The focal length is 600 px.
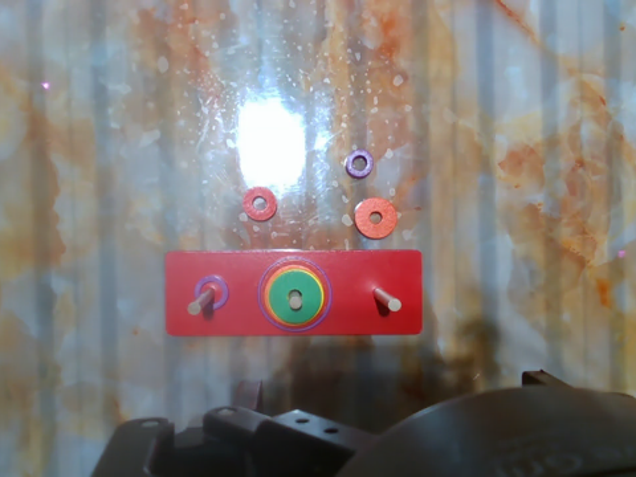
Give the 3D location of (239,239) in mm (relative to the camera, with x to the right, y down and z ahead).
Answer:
(-57, 0, 426)

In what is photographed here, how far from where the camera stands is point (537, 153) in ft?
1.43

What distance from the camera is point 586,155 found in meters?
0.44

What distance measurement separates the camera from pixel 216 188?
1.394 ft

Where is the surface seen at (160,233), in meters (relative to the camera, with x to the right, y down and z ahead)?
(-0.112, -0.003, 0.424)

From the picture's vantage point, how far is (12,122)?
418 millimetres

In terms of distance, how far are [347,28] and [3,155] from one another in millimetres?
261

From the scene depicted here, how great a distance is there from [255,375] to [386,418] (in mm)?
99

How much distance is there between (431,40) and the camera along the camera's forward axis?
0.43m

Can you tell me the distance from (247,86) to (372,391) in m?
0.24

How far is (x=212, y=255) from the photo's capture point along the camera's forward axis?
0.42 m

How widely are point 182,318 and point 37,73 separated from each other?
20.2cm

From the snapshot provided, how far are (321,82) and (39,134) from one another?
0.670ft

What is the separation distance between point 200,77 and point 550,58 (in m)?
0.25

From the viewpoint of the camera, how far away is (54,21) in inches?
16.44

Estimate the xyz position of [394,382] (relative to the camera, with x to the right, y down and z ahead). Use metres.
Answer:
(0.055, 0.103, 0.433)

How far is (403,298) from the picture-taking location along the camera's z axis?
42.2cm

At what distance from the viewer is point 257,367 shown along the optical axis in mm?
429
